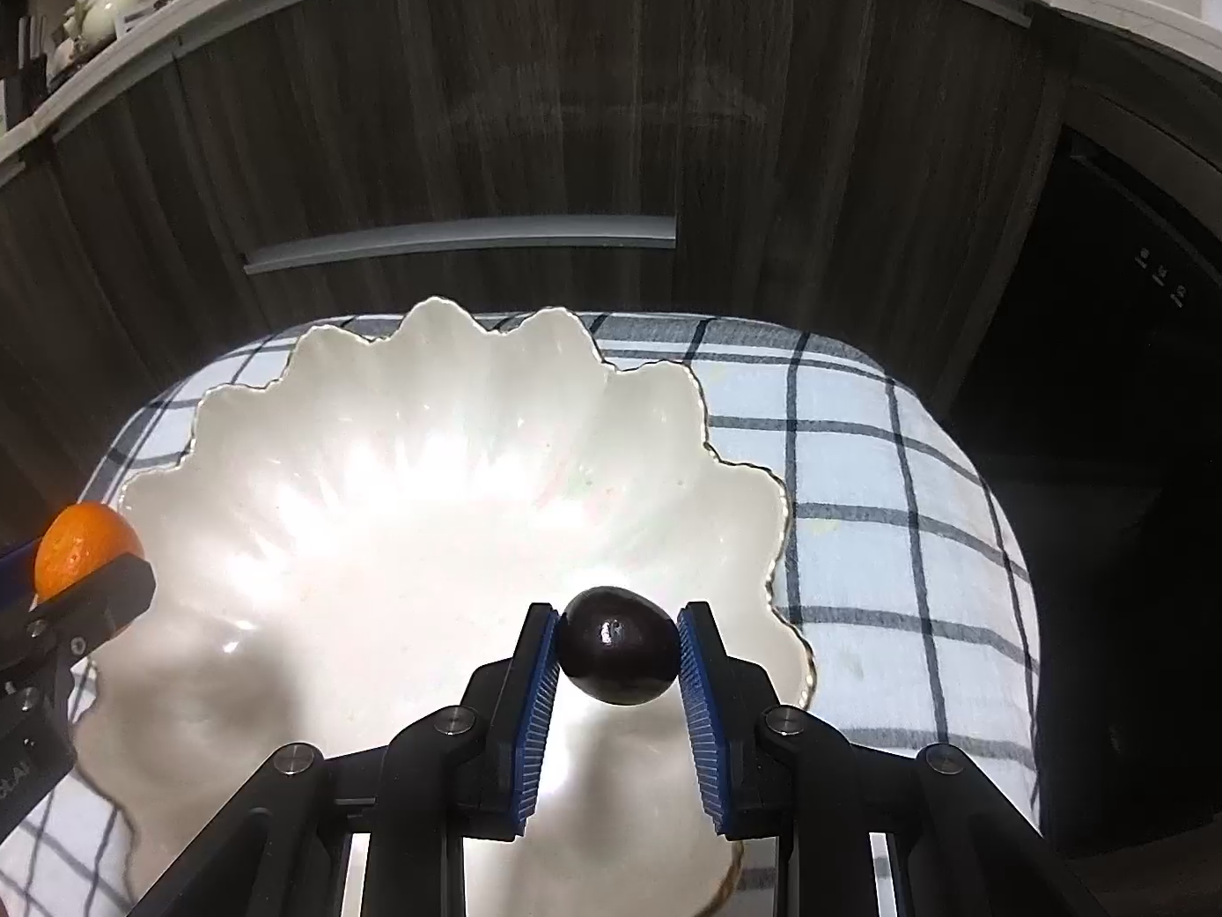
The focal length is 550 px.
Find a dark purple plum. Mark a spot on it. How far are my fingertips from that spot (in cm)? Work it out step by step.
Where the fingertips would meet: pixel (621, 622), depth ≈ 12.9 cm
Dark purple plum: pixel (617, 644), depth ≈ 10.9 cm
Forward = object depth - fingertip depth = 10.9 - 12.9 = -2.0 cm
Right of the fingertips ≈ -0.1 cm
Down from the fingertips ≈ -0.1 cm
Distance = sqrt(forward^2 + right^2 + down^2) = sqrt((-2.0)^2 + (-0.1)^2 + (-0.1)^2) = 2.0 cm
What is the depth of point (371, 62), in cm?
39.4
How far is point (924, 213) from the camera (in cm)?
48.5
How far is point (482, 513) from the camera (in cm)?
24.5
